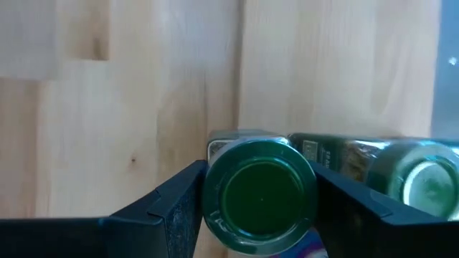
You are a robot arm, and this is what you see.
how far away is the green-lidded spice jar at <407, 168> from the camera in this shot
3.8 inches
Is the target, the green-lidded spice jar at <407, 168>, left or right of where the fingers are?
right
